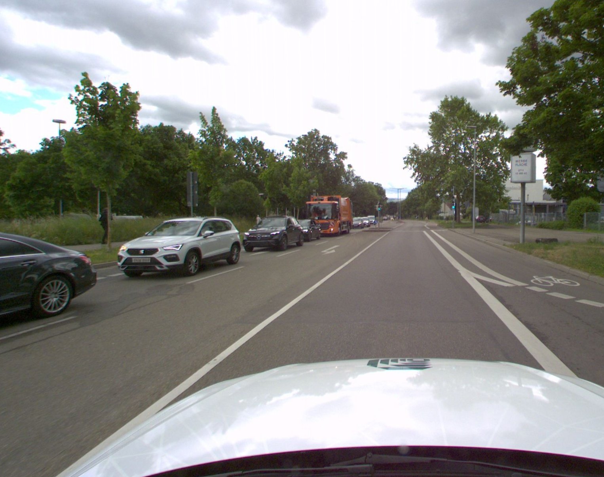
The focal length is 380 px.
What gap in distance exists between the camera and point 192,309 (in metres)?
7.10

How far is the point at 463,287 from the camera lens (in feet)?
24.1

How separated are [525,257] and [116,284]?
38.3 feet

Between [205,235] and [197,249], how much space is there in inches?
21.3

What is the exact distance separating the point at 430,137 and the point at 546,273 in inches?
1675

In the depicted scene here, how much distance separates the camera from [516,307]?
561 centimetres

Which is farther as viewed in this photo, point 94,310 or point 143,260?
point 143,260

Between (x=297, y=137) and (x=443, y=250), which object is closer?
(x=443, y=250)

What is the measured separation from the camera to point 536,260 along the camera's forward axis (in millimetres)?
10819

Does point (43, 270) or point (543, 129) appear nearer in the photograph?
point (43, 270)

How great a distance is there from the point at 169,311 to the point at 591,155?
35.9ft

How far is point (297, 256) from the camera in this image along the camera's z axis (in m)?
15.4

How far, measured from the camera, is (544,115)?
30.8ft

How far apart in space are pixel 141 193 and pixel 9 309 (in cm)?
2920

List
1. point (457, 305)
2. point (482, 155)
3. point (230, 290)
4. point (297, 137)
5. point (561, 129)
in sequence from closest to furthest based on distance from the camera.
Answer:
point (457, 305)
point (230, 290)
point (561, 129)
point (482, 155)
point (297, 137)

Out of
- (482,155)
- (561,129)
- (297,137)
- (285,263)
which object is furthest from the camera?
(297,137)

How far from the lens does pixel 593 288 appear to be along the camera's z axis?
6.49 metres

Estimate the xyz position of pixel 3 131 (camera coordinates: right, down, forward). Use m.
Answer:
(-13.47, -5.06, 21.60)

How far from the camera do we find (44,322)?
6.76m

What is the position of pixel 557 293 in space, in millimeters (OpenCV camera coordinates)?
(4752, 1048, 6355)

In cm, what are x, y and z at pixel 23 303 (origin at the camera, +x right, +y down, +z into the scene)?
(-392, 90, 685)

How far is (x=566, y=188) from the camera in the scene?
32889 mm

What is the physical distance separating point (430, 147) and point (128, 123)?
40720 millimetres
